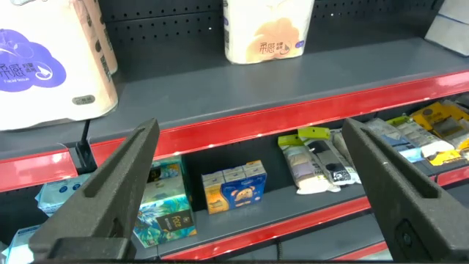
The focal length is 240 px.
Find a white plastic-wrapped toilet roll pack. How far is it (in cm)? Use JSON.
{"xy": [266, 23], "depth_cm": 40.9}
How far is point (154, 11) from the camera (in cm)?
50.6
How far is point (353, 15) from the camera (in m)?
0.637
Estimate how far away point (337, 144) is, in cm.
83.1
